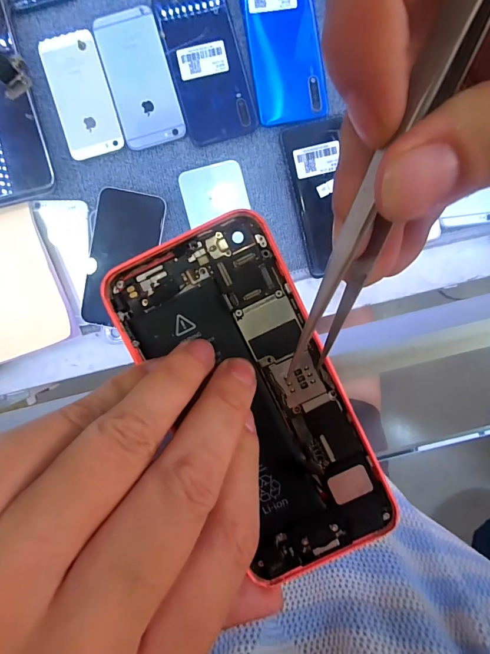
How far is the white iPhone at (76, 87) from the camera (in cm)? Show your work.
Edge pixels: (62, 34), (100, 155)
True size parallel to the image plane ≈ 13.5 cm
Apparent size = √((100 − 62)² + (155 − 34)²) = 127 px
Focal length ≈ 350 px
Depth = focal length × true size / apparent size = 350 × 13.5 / 127 = 37.2 cm
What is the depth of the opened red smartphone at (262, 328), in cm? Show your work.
Edge pixels: (173, 240), (331, 559)
True size parallel to the image plane ≈ 12.5 cm
Apparent size = √((331 − 173)² + (559 − 240)²) = 356 px
Depth = focal length × true size / apparent size = 350 × 12.5 / 356 = 12.3 cm
